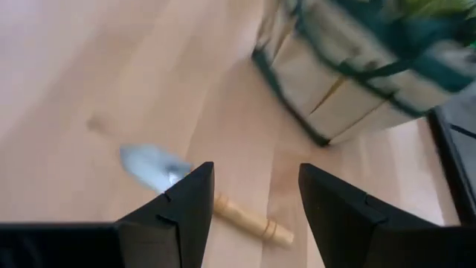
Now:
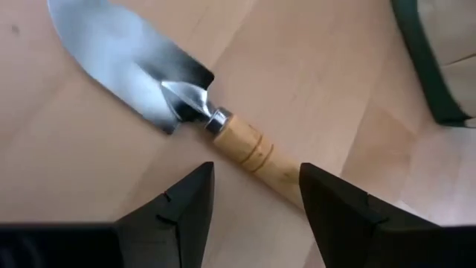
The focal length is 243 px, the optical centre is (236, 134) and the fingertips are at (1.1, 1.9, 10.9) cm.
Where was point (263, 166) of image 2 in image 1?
[224, 209]
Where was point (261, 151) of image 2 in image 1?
[221, 201]
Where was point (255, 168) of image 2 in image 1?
[220, 211]
